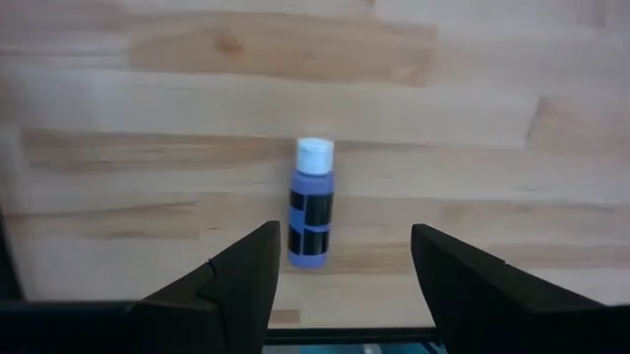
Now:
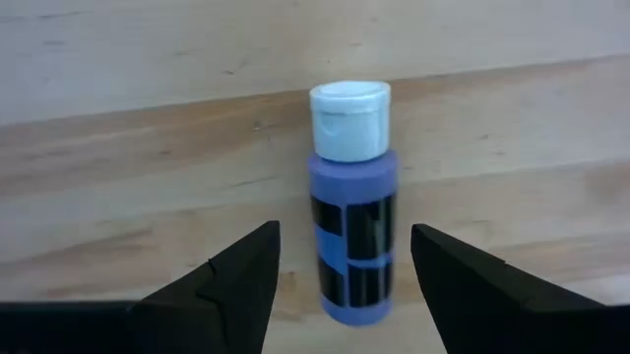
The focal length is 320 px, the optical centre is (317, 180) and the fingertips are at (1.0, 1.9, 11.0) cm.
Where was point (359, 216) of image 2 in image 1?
[313, 201]
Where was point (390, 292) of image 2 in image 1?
[326, 249]
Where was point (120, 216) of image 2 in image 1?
[180, 191]
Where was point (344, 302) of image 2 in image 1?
[299, 251]
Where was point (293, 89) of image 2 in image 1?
[289, 137]
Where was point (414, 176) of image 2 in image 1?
[346, 192]
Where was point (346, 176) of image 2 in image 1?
[309, 180]
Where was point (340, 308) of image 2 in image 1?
[296, 255]
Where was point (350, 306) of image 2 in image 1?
[303, 254]
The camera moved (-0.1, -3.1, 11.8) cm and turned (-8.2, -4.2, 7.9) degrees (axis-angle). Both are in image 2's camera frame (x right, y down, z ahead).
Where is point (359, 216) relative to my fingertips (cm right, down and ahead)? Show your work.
Same point in image 1: (313, 201)
Lens distortion: small
Without the rotation = (313, 201) rotated by (8.2, 4.2, -7.9) degrees = (336, 154)
Parallax in y = 154 − 216 = -62 px
Pixels from centre = 154 − 180 = -26 px
Depth = (focal length × move down − pixels from centre × move ahead) / parallax = (320 × (-3.1) − (-26) × 11.8) / (-62) = (-992 − (-306.8)) / (-62) = -685.2 / (-62) = 11.1 cm
Right of the camera = (x − centre x) × depth / focal length = (359 − 317) × 11.1 / 320 = 1.5 cm
Down from the camera = (y − centre y) × depth / focal length = (216 − 180) × 11.1 / 320 = 1.2 cm
From the fingertips = (right, down, depth) − fingertips = (1.5, 1.2, 11.1) − (1.0, 1.9, 11.0) = (0.5, -0.7, 0.1) cm
Between the fingers? yes
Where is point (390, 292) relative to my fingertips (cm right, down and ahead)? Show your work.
Same point in image 1: (326, 249)
Lens distortion: small
Without the rotation = (326, 249) rotated by (8.2, 4.2, -7.9) degrees = (355, 199)
Parallax in y = 199 − 292 = -93 px
Pixels from centre = 199 − 180 = 19 px
Depth = (focal length × move down − pixels from centre × move ahead) / parallax = (320 × (-3.1) − 19 × 11.8) / (-93) = (-992 − 224.2) / (-93) = -1216.2 / (-93) = 13.1 cm
Right of the camera = (x − centre x) × depth / focal length = (390 − 317) × 13.1 / 320 = 3.0 cm
Down from the camera = (y − centre y) × depth / focal length = (292 − 180) × 13.1 / 320 = 4.6 cm
From the fingertips = (right, down, depth) − fingertips = (3.0, 4.6, 13.1) − (1.0, 1.9, 11.0) = (2.0, 2.7, 2.1) cm
Between the fingers? no
